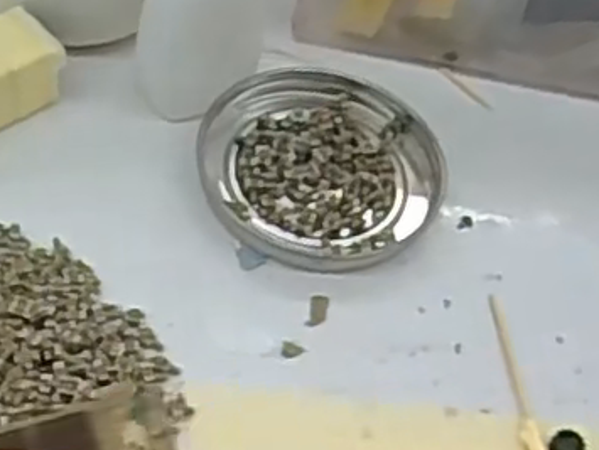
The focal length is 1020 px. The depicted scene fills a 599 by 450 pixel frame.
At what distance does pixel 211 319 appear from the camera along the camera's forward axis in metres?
0.303

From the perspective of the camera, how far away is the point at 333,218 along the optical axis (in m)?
0.331

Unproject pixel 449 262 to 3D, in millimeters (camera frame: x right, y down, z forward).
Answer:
(46, 11, 333)

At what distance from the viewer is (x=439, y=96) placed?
0.373 metres

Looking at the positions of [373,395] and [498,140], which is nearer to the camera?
[373,395]

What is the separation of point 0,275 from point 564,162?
7.77 inches

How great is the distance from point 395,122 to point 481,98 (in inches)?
1.57

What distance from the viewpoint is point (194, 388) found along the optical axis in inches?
11.37

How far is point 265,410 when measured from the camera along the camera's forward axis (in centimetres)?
29.0

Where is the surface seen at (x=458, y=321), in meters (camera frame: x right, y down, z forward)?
(0.047, 0.029, 0.320)

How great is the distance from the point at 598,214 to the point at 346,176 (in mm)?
85

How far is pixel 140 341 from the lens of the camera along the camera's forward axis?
290 millimetres

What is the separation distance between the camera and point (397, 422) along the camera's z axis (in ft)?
0.968

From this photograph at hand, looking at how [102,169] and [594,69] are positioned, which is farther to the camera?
[594,69]

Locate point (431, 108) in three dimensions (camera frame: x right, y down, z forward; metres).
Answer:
(0.045, -0.041, 0.367)

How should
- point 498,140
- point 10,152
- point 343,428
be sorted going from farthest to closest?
point 498,140 → point 10,152 → point 343,428

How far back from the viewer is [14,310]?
28.4cm

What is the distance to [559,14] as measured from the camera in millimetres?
366

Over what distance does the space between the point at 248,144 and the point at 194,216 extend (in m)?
0.036

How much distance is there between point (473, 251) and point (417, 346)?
1.66 inches

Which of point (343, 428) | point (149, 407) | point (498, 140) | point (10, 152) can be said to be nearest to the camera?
point (149, 407)

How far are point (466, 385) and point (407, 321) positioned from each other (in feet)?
0.083

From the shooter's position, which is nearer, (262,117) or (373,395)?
(373,395)
